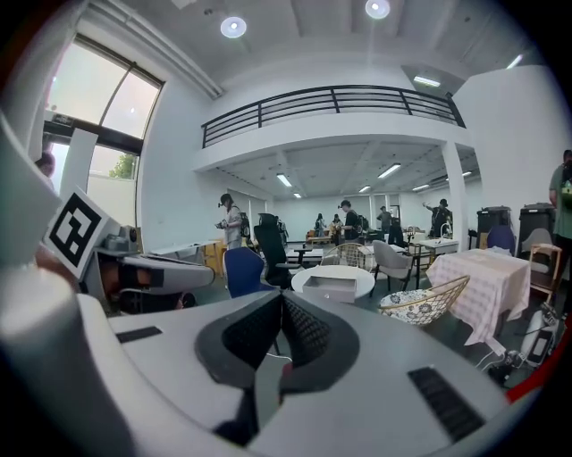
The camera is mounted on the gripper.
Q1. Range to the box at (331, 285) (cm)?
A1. 65.3 centimetres

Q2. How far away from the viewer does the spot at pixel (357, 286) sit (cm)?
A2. 61.6 centimetres

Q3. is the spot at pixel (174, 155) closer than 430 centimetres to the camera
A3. yes

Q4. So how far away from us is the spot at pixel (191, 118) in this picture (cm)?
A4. 227.1 centimetres

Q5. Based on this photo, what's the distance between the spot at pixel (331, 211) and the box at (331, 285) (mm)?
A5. 4830 millimetres

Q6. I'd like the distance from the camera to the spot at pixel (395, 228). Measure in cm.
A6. 327.5 centimetres

